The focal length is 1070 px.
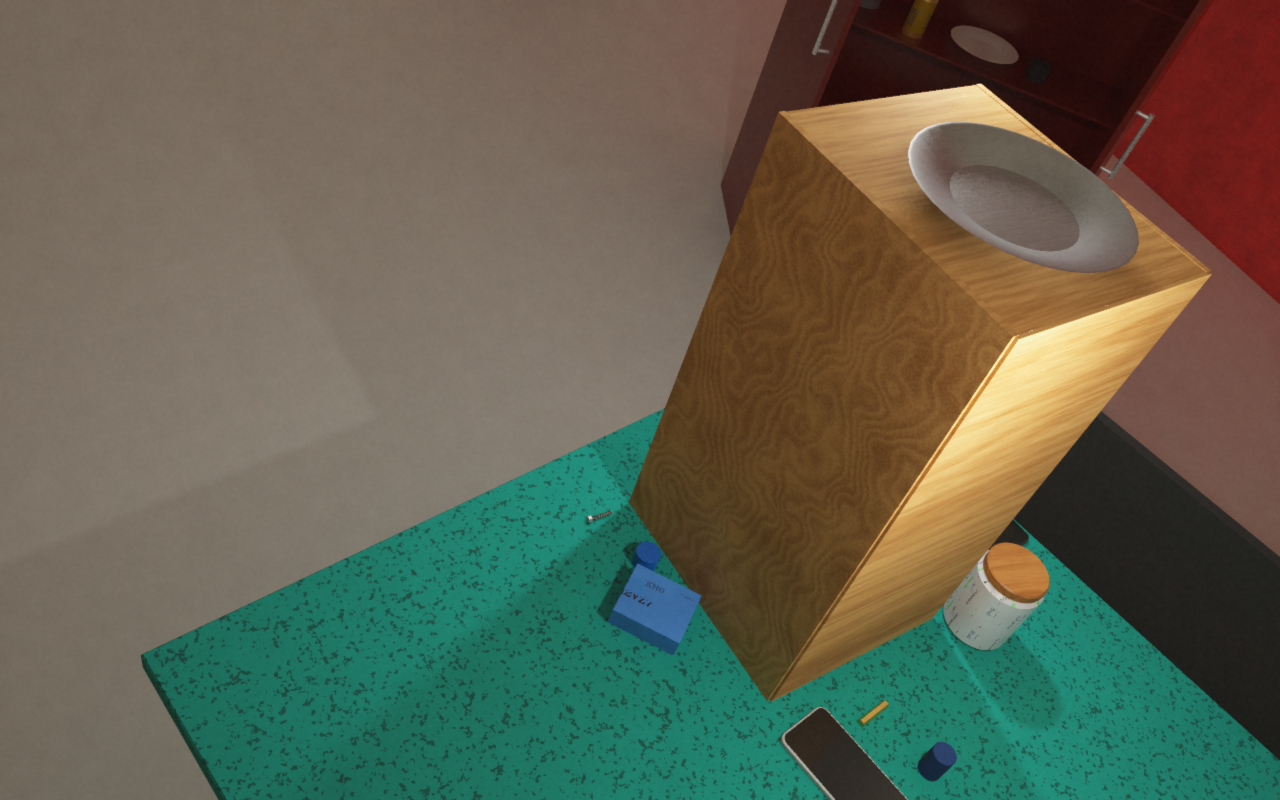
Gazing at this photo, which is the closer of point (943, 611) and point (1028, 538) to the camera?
point (943, 611)

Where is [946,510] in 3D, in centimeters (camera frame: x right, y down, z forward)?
(30.2, 10.9, 105.1)

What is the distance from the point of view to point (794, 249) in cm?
100.1

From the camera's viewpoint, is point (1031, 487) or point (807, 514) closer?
point (807, 514)

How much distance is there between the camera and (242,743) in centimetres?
105.1

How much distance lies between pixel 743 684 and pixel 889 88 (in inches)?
88.23

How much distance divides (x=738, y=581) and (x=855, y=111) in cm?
52.9

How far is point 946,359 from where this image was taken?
88.1 centimetres

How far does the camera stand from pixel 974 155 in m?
0.99

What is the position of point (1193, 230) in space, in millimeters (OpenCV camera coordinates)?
(1890, -579, 3648)

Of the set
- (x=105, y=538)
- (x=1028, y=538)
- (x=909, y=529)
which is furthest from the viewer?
(x=105, y=538)

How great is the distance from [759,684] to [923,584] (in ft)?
0.72

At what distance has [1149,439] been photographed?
279.5 cm

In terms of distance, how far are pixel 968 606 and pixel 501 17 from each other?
2770mm

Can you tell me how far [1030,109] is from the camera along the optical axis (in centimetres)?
293.3

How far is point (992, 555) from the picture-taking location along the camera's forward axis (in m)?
1.30

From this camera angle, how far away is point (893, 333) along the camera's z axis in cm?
92.3
